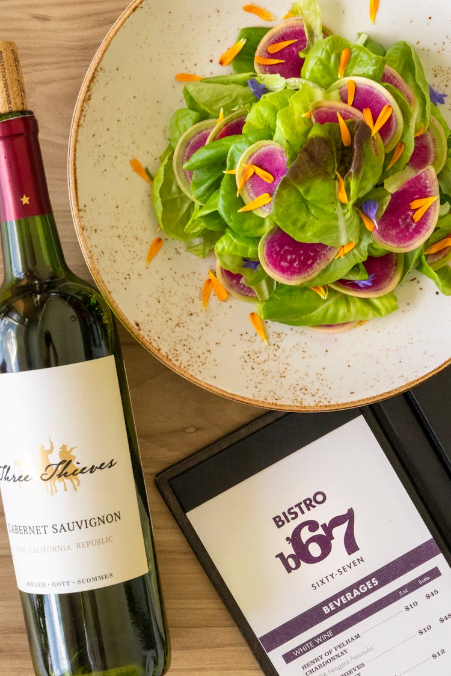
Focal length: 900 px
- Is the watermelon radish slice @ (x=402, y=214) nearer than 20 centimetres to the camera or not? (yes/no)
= No.
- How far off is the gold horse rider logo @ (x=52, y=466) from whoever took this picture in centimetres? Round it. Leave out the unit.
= 45
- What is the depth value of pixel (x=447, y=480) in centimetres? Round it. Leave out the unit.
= 54
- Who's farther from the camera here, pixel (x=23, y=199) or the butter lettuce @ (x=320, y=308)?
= butter lettuce @ (x=320, y=308)
